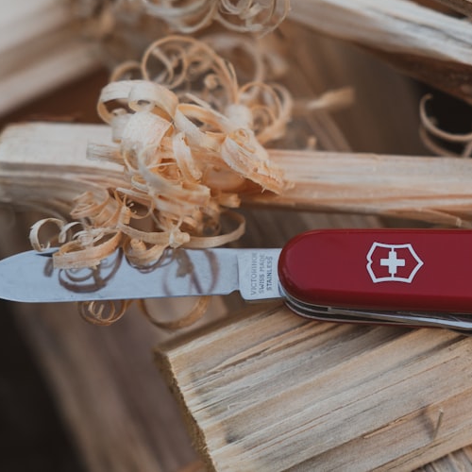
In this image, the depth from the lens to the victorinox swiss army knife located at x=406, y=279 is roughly 25 centimeters.
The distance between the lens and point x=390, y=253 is 25 centimeters.
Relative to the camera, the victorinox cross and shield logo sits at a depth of 25 centimeters.
